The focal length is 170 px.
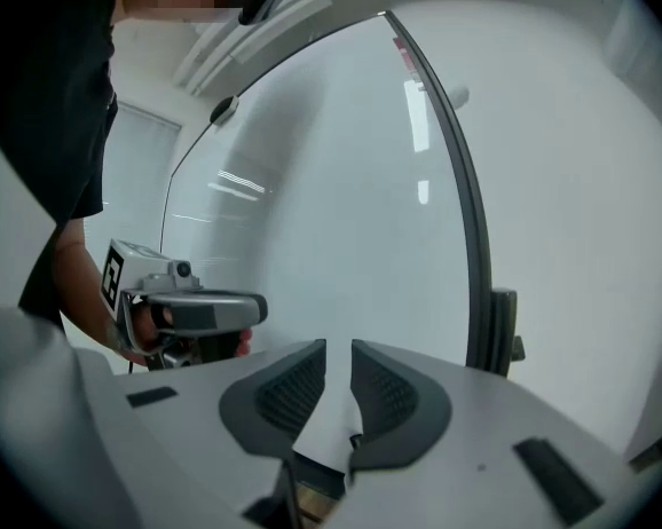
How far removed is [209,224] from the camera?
38.5 cm

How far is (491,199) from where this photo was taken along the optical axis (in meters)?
0.123

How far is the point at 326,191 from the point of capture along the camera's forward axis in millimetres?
213

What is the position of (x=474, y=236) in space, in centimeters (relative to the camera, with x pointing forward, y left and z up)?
(12.7, -13.0, 2.4)

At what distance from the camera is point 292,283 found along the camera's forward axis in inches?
9.55

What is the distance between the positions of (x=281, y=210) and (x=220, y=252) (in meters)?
0.202

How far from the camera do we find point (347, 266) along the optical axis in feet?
0.656

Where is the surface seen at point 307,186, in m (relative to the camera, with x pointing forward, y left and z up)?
(0.229, 0.034, 0.111)

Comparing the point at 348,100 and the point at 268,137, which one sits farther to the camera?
the point at 268,137

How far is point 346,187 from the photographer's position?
0.654 feet

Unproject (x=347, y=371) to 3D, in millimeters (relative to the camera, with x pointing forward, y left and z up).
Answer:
(200, -20, -136)

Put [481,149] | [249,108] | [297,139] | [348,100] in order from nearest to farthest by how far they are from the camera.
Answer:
[481,149] < [348,100] < [297,139] < [249,108]

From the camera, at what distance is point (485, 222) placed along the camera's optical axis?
12.3cm

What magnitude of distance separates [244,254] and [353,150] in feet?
0.820

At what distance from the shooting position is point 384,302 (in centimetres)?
17.8

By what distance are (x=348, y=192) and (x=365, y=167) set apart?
37 millimetres

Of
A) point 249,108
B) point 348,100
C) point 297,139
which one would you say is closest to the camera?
point 348,100

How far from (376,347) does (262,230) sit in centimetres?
25.1

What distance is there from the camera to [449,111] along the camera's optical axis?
0.414 ft

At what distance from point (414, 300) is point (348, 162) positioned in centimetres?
18.1

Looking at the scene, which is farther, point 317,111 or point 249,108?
point 249,108

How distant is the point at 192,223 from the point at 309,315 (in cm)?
50.3

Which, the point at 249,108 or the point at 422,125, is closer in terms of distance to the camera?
the point at 422,125
